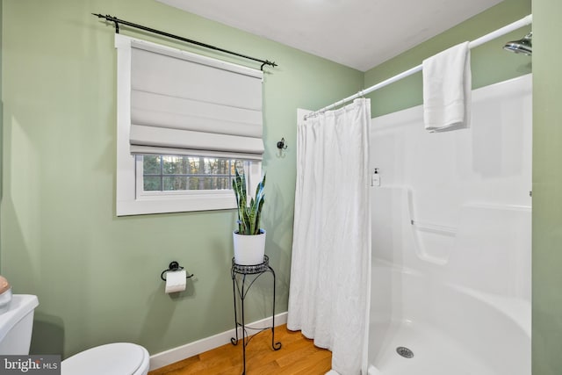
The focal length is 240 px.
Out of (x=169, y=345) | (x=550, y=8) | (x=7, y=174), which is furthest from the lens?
(x=169, y=345)

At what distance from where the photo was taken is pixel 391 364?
1556 mm

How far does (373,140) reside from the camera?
7.93 feet

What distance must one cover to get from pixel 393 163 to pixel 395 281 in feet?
3.46

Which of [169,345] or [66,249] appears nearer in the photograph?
[66,249]

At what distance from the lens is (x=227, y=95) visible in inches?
69.3

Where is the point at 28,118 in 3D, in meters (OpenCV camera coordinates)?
(-1.36, -0.37, 1.28)

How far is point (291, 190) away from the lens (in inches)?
82.8

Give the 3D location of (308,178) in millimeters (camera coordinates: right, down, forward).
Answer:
(222, -70, 1905)

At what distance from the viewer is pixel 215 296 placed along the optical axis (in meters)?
1.79

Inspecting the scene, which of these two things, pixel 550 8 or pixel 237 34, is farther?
pixel 237 34

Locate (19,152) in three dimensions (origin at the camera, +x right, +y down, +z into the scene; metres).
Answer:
(-1.39, -0.19, 1.26)

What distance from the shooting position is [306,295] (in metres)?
1.89

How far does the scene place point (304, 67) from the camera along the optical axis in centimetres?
215

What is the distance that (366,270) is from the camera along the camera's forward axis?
4.81 ft

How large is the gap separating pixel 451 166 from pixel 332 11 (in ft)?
4.69

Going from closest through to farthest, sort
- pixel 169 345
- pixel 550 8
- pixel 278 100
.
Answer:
pixel 550 8 → pixel 169 345 → pixel 278 100

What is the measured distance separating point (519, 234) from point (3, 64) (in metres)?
3.06

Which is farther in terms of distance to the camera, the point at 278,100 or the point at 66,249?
the point at 278,100

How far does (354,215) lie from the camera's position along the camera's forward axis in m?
1.51

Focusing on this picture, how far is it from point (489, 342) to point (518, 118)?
4.60 ft

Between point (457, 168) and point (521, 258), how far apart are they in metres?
0.68

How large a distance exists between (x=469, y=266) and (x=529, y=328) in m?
0.46
